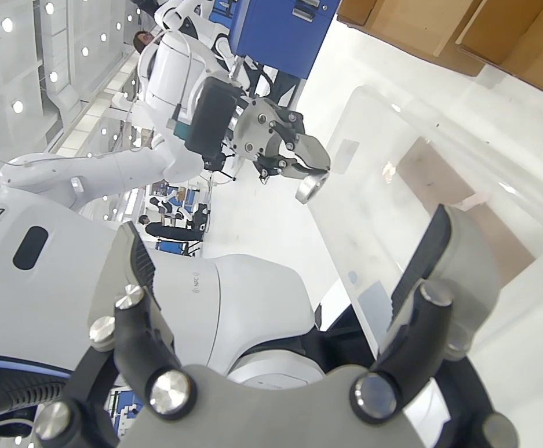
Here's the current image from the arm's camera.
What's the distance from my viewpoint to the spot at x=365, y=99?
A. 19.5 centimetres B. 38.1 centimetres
B.
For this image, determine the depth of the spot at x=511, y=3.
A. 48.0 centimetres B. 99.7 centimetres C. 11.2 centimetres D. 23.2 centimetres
D.
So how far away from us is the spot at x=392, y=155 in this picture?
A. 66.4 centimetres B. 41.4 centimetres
B.
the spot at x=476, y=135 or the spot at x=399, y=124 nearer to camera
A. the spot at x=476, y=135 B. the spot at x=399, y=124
A.
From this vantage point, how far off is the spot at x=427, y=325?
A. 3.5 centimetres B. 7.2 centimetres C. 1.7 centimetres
B.
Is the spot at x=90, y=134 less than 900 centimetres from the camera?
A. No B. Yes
B.
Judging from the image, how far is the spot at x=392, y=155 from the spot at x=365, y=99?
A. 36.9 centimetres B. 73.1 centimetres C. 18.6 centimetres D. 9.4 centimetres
D.
